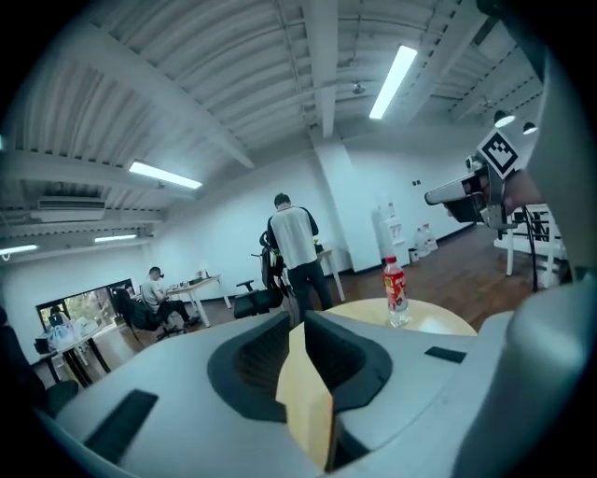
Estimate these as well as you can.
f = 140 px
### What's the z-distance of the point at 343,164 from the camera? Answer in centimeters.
219.3 cm

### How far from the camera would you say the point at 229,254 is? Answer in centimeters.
274.9 cm

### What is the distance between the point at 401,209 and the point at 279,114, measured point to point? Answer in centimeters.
262.8 cm

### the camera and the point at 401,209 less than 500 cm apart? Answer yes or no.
Yes

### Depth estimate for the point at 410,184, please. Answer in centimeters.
216.4 cm

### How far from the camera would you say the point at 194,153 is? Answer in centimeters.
184.0 cm

